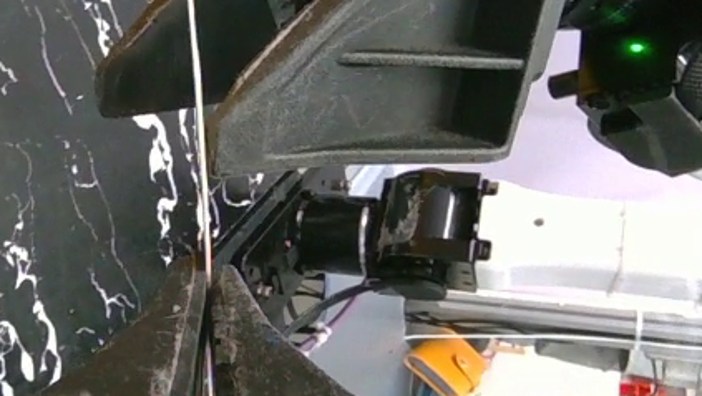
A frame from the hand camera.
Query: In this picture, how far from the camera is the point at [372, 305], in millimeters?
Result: It's about 744 mm away.
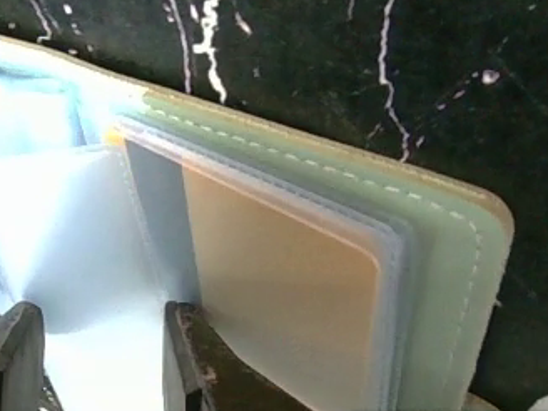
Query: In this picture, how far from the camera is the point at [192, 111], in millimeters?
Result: It's about 115 mm away.
